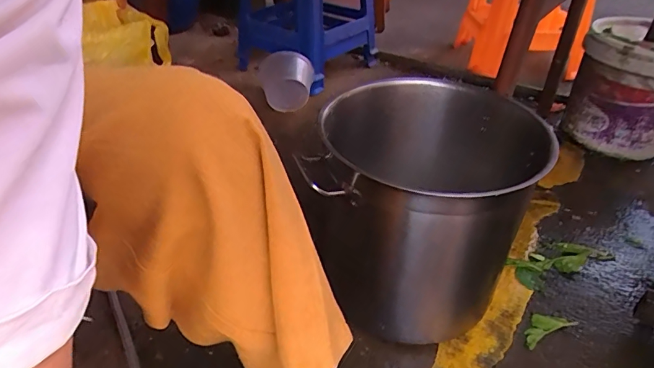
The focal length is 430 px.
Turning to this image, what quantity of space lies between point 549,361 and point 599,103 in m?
0.675

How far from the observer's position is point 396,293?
60.9cm

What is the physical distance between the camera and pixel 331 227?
1.975ft

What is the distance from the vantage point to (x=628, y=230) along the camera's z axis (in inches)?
34.05

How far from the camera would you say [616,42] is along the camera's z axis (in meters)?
0.996

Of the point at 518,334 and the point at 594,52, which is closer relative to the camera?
the point at 518,334

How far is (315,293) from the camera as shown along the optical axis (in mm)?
375

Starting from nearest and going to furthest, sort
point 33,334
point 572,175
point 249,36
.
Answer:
point 33,334 → point 572,175 → point 249,36

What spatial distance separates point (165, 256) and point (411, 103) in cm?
55.2

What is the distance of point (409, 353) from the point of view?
649 millimetres

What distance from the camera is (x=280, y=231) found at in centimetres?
34.9

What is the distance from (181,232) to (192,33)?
1.719 m

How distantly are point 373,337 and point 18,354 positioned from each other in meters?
0.552

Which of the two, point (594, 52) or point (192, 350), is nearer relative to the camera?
point (192, 350)

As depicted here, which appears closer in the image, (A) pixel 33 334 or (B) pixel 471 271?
(A) pixel 33 334

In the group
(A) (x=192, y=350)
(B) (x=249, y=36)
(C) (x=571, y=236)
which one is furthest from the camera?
(B) (x=249, y=36)

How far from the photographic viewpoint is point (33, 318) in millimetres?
167

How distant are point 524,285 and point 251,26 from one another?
1070 millimetres

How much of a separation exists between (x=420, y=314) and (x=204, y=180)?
0.439m

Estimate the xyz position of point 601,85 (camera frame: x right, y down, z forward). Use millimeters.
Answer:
(633, -227, 1001)

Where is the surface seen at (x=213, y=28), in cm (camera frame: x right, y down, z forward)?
(-46.4, -63.7, 177.7)

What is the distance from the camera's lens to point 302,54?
1194 mm

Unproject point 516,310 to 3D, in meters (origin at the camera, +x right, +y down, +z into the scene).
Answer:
(0.312, 0.208, 0.714)
